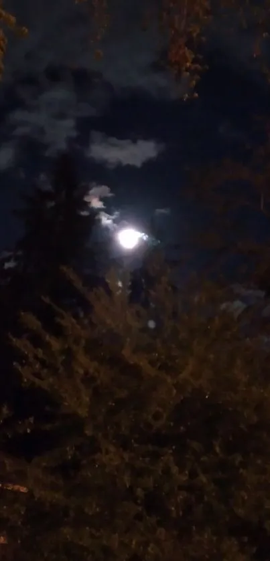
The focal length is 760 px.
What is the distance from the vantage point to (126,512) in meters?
5.32

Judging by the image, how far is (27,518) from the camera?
18.7ft

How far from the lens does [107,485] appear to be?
17.8 ft

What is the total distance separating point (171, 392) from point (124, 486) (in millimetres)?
746

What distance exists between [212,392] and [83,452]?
106cm

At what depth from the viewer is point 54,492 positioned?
5.51 m

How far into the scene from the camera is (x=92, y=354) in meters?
5.80

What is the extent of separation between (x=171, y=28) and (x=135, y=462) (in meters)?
2.95

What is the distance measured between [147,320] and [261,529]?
1756 millimetres

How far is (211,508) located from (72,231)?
1619 cm

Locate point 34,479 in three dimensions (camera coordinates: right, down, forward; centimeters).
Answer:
(-73, 146, 556)

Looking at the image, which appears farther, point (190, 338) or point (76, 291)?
point (76, 291)

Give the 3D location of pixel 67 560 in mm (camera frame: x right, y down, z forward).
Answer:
(-492, 2039, 5523)

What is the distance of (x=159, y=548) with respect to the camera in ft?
17.1

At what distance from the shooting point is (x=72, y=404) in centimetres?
551

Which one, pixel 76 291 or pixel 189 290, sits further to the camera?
pixel 76 291

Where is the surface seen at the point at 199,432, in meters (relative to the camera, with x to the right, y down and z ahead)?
(0.47, 1.11, 5.53)

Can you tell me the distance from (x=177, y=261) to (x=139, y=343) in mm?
1766

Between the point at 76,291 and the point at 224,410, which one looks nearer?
the point at 224,410

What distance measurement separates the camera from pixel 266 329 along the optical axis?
6.73 meters

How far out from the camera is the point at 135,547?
5.30m
